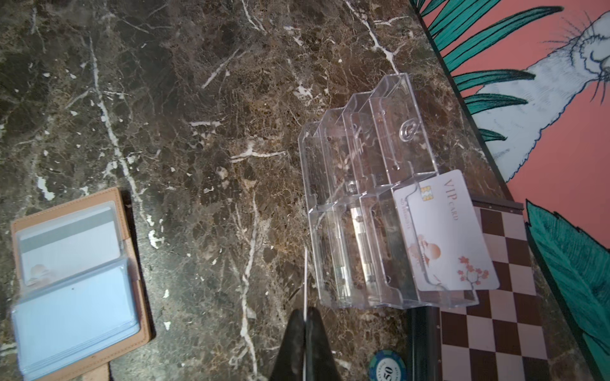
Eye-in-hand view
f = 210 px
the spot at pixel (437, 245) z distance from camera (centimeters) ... 17.8
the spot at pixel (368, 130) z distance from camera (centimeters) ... 23.3
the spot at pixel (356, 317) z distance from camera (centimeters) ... 23.8
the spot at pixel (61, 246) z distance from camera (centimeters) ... 22.0
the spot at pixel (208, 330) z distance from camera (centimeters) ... 22.0
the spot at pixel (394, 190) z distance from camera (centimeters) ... 20.6
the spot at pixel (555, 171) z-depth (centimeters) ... 27.6
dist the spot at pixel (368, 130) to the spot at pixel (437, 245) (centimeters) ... 12.5
